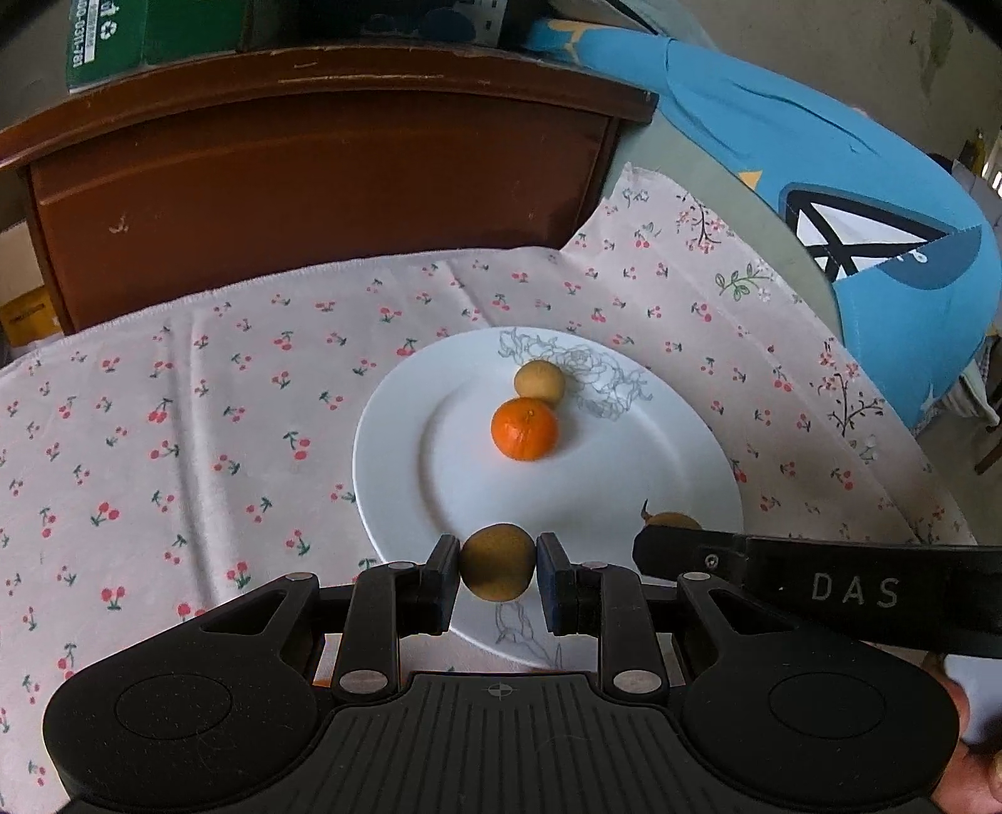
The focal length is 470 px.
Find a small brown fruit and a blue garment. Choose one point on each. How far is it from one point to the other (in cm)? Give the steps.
Small brown fruit: at (539, 382), depth ≈ 24.1 cm
Blue garment: at (846, 188), depth ≈ 19.5 cm
Offset in the image plane ≈ 22.3 cm
Depth offset = 24.1 - 19.5 = 4.6 cm
Distance = √(offset in the image plane² + depth offset²) = √(22.3² + 4.6²) = 22.8 cm
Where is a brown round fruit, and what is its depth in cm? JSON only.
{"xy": [498, 570], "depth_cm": 13.9}
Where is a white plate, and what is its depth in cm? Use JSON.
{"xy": [677, 439], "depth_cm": 25.9}
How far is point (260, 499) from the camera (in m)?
0.191
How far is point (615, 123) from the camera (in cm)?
31.5
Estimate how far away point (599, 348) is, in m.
0.290
